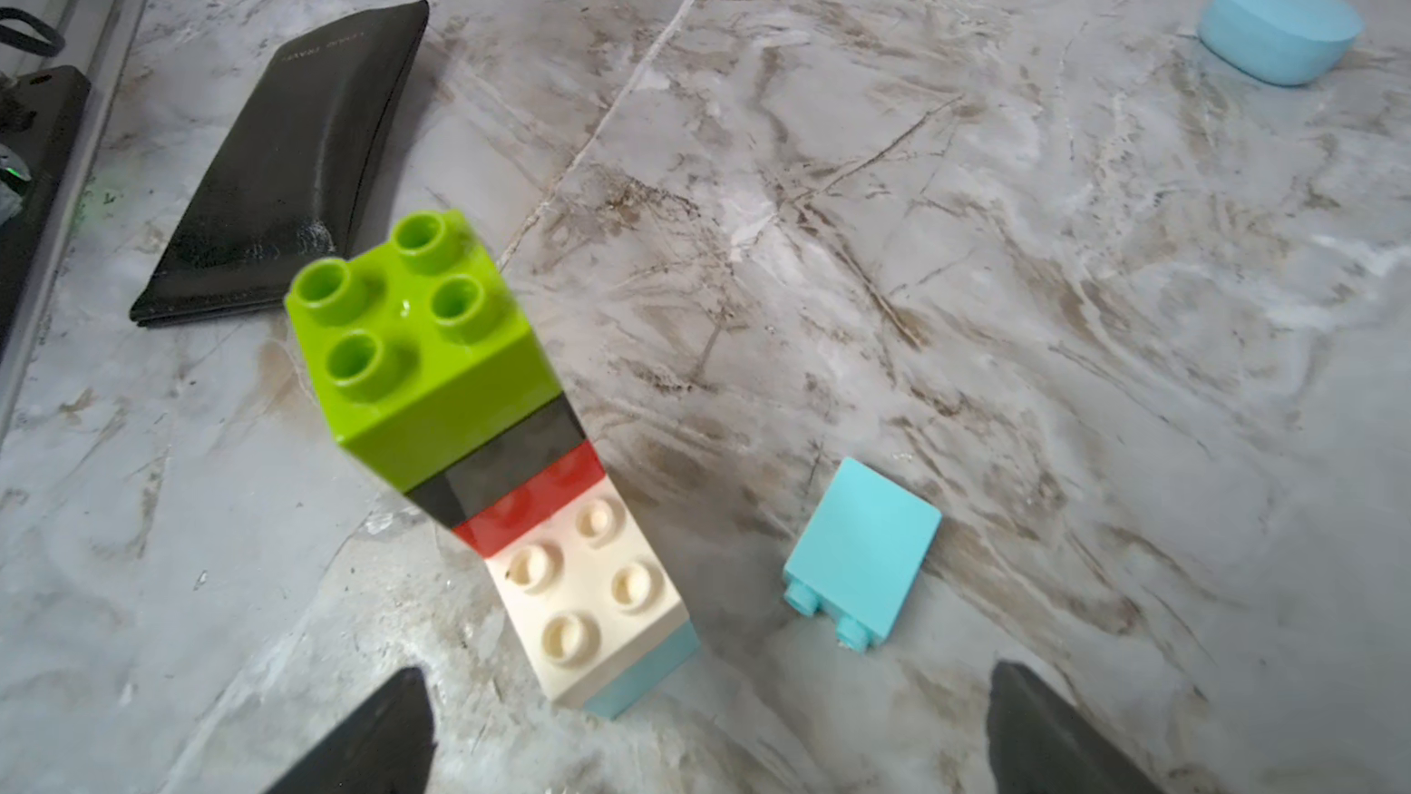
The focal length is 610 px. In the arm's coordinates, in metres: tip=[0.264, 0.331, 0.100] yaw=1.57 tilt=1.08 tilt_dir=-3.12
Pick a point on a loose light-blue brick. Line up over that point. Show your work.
Loose light-blue brick: pixel (861, 554)
Going straight down, the gripper lands at: (729, 747)
Error right in the picture: about 0.038 m
Error up in the picture: about 0.042 m
Picture right, in the arm's axes = (cos(yaw), sin(yaw)) = (cos(1.57), sin(1.57)) = (0.001, 1.000)
Picture up, in the arm's axes = (-sin(yaw), cos(yaw)) = (-1.000, 0.001)
Move = error right * picture right + error up * picture up = 0.038 * (0.001, 1.000) + 0.042 * (-1.000, 0.001) = (-0.042, 0.038) m
Target = tip + move = (0.264, 0.331) + (-0.042, 0.038) = (0.222, 0.369) m
Distance to move = sqrt((-0.042)^2 + 0.038^2) = 0.057 m
Lined up before the move (within 0.02 m)? 0.057 >= 0.02, so no
